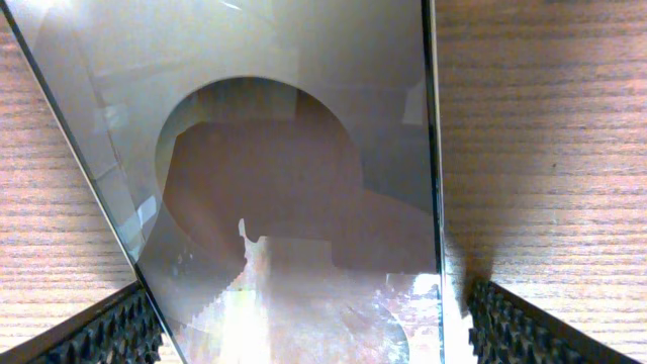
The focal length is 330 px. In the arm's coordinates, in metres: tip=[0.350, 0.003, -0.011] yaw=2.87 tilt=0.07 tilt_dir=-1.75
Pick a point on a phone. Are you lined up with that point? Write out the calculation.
Phone: at (283, 152)
Where the gripper would land: (323, 298)
Offset right in the image ≈ -0.009 m
Offset up in the image ≈ 0.045 m
Image right, in the arm's axes = (cos(yaw), sin(yaw)) = (cos(2.87), sin(2.87)) = (-0.963, 0.268)
Image up, in the arm's axes = (-sin(yaw), cos(yaw)) = (-0.268, -0.963)
Move = offset right × image right + offset up × image up = -0.009 × (-0.963, 0.268) + 0.045 × (-0.268, -0.963) = (-0.003, -0.046) m
Target = tip + move = (0.350, 0.003) + (-0.003, -0.046) = (0.347, -0.043) m
Length of the move = √((-0.003)² + (-0.046)²) = 0.046 m
Lined up (within 0.02 m)? 0.046 ≥ 0.02, so no
